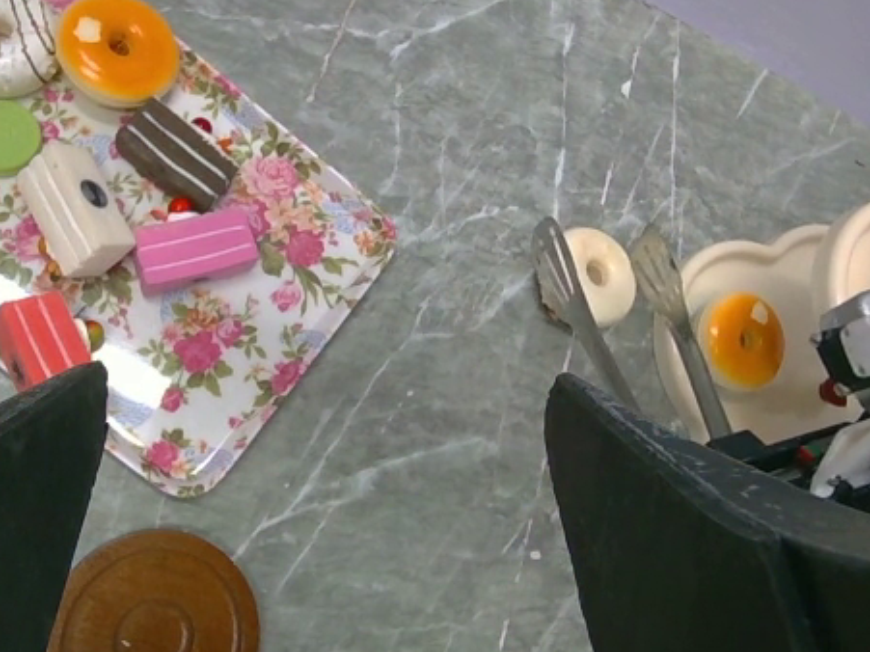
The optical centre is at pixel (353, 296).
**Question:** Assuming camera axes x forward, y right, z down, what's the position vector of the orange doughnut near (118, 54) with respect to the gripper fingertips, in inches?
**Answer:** (11.8, -5.3, -6.3)

